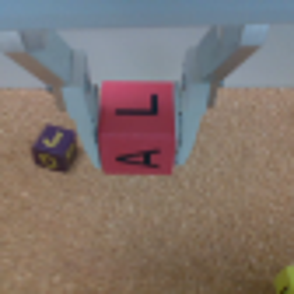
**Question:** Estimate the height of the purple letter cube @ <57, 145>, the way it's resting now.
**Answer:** I'd say 4 centimetres.

